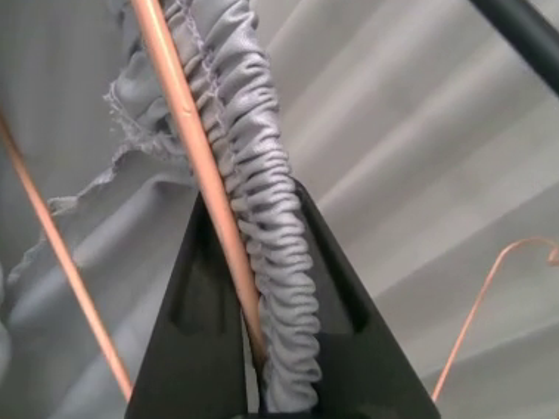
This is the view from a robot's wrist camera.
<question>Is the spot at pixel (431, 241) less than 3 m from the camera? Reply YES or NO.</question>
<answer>YES</answer>
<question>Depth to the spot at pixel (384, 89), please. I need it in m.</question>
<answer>approx. 1.135 m</answer>
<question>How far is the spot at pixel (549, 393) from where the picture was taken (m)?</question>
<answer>approx. 0.970 m</answer>
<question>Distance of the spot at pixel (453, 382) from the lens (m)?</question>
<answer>approx. 1.062 m</answer>
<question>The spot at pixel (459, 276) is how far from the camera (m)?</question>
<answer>approx. 1.065 m</answer>
